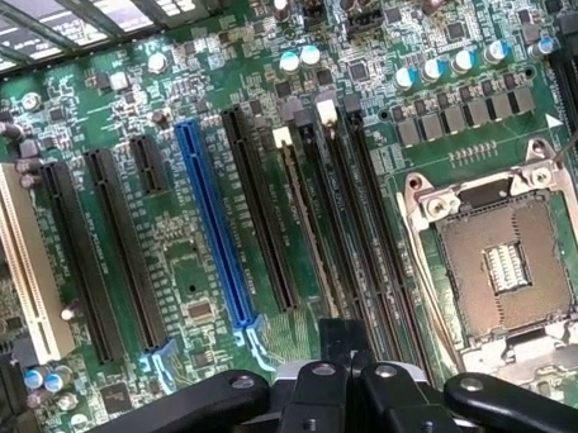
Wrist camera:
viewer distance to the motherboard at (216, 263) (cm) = 21.2
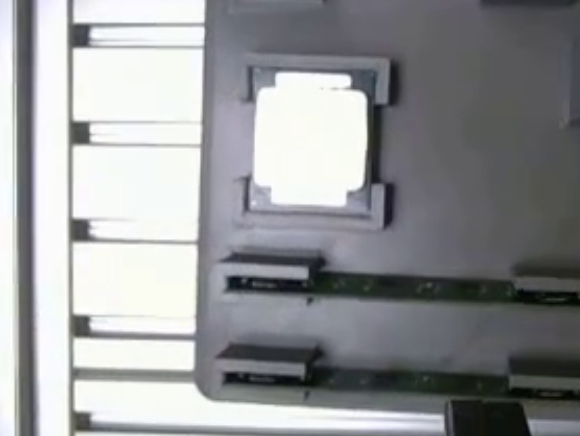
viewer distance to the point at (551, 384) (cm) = 29.0
